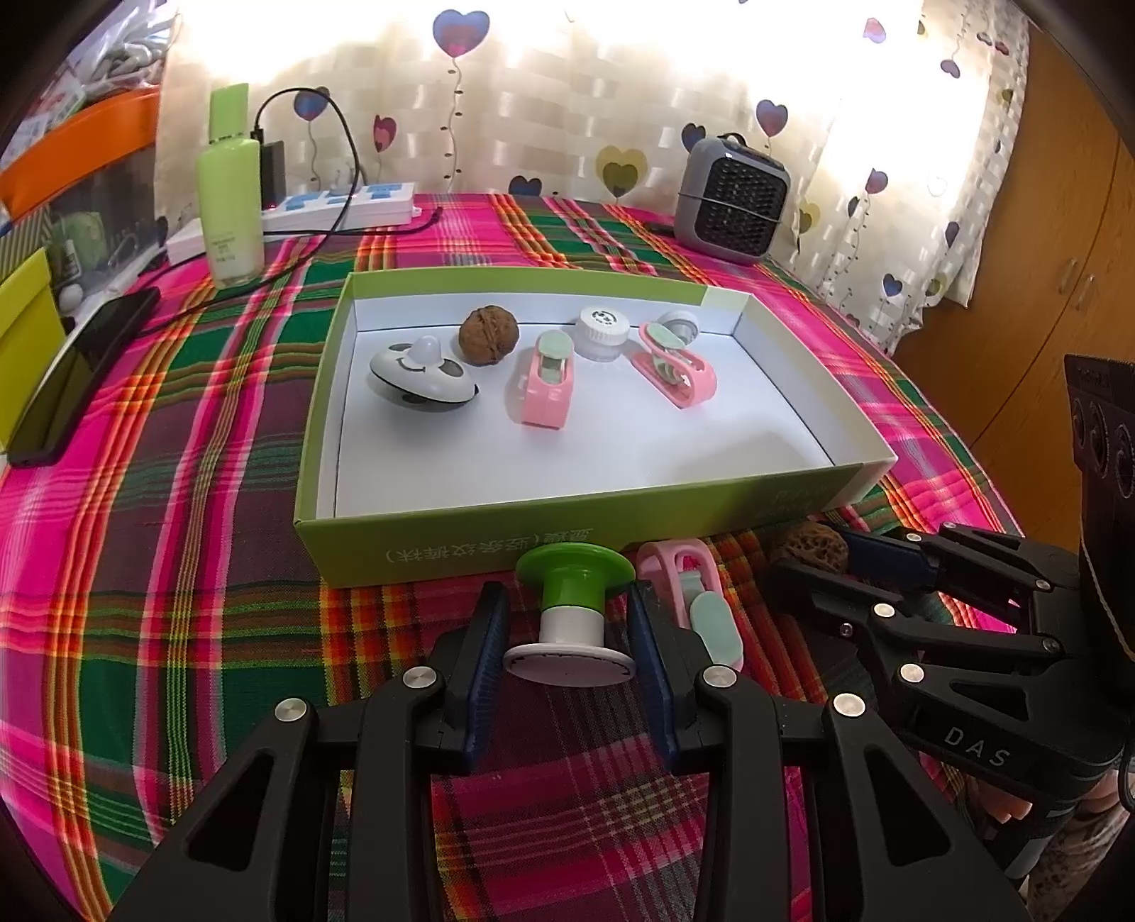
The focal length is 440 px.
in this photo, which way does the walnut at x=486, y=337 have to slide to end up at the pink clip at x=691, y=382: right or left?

right

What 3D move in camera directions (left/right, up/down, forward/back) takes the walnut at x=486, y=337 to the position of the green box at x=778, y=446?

14.3 centimetres right, then 4.6 centimetres down, then 1.9 centimetres forward

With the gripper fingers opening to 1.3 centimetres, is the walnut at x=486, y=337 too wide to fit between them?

yes

